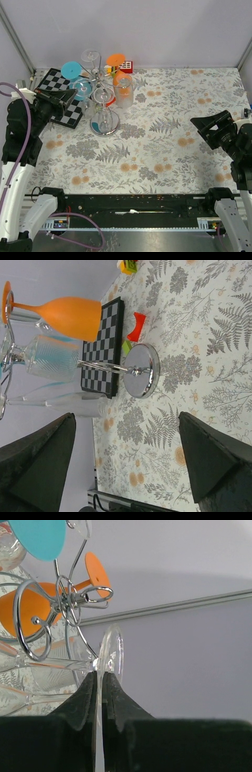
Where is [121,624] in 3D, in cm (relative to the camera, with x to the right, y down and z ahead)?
(-2.6, -10.0, 107.2)

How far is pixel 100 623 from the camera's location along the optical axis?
1.097m

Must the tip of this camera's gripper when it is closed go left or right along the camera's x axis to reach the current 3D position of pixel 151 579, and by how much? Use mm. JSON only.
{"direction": "right", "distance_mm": 106}

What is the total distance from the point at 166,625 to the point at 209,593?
0.722ft

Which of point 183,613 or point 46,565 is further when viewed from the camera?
point 183,613

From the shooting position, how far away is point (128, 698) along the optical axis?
0.096 meters

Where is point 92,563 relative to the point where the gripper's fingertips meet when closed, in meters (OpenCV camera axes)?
(-0.033, -0.139, 0.174)

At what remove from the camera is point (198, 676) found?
92.1 centimetres

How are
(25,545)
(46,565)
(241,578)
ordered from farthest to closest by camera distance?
(241,578) → (46,565) → (25,545)

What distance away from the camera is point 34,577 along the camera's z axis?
0.772m

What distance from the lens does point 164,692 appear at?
0.933m

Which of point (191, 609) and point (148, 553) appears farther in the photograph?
point (191, 609)

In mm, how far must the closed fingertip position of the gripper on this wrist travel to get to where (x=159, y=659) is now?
848

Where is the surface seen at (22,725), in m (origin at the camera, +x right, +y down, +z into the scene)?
(-0.015, 0.012, 0.032)

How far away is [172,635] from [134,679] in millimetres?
252

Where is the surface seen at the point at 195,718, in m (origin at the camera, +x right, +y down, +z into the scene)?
(0.261, 0.273, 0.873)

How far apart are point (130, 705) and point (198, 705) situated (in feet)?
2.844

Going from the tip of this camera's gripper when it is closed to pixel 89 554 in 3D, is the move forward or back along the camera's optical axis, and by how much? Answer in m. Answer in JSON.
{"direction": "forward", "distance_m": 0.171}

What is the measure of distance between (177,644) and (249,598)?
0.350m

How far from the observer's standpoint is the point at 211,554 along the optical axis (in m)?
0.764

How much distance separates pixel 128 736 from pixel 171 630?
1.001 metres

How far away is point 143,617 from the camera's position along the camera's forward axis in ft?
3.468

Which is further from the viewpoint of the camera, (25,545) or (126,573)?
(126,573)

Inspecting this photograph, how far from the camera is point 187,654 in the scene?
0.961 meters

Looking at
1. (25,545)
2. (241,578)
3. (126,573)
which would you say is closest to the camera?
(25,545)

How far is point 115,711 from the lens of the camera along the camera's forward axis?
80mm

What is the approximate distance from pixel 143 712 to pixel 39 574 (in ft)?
2.613
